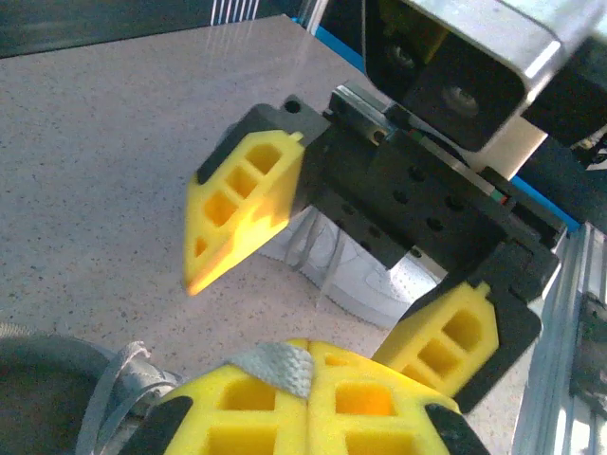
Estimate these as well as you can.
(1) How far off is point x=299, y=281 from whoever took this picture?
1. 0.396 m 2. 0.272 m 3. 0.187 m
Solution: 1
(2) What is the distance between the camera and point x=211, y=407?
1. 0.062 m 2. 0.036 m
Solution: 1
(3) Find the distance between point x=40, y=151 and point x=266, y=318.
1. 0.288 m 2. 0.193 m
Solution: 1
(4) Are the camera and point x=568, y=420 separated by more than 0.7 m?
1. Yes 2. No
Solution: 2
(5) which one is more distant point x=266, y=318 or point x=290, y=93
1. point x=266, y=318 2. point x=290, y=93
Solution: 2
